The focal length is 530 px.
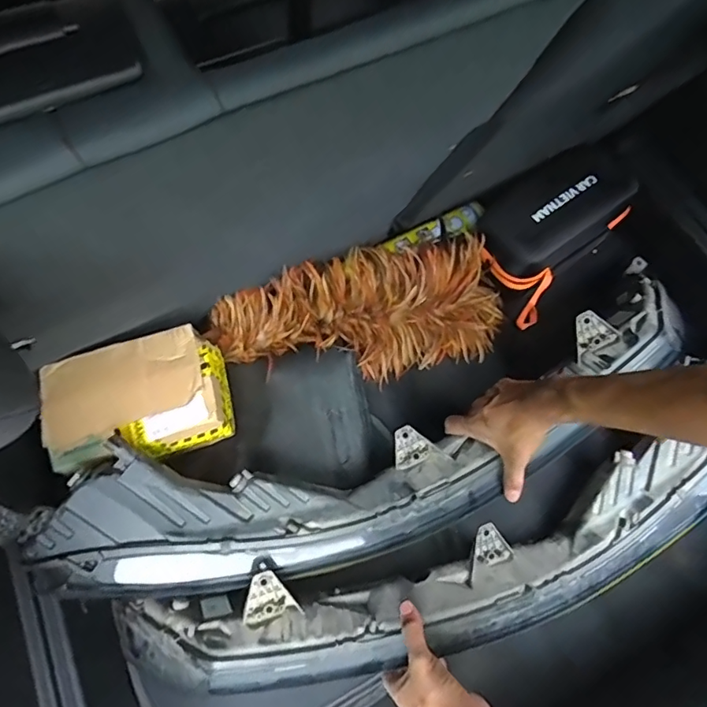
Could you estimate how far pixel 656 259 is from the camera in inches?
30.51

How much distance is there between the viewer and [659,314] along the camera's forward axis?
0.654 meters

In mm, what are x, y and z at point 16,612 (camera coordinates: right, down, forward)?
(-349, 267, 565)

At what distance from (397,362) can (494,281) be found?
0.188m

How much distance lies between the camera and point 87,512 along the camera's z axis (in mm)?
589

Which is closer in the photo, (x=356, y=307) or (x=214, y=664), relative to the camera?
(x=214, y=664)

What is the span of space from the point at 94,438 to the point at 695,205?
84.2 centimetres

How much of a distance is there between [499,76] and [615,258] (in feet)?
1.780

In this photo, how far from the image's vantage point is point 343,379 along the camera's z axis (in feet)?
2.390

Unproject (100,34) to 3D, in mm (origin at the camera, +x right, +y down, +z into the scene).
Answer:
(-124, -157, 261)

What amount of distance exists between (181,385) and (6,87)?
441 mm

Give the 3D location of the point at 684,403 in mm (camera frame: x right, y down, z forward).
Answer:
(275, 41, 434)

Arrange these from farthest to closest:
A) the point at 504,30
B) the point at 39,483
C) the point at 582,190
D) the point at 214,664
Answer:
1. the point at 582,190
2. the point at 39,483
3. the point at 214,664
4. the point at 504,30

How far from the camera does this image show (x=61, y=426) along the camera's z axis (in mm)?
648

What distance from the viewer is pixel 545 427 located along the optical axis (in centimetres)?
59.1

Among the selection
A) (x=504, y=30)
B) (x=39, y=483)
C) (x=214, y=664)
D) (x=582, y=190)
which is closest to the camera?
(x=504, y=30)

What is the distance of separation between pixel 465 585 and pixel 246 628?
10.07 inches

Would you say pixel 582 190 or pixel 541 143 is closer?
pixel 541 143

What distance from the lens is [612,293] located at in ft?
2.498

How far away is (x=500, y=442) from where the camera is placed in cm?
62.6

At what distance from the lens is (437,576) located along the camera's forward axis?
0.645 meters

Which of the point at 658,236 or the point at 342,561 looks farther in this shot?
the point at 658,236

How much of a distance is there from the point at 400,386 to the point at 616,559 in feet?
1.161
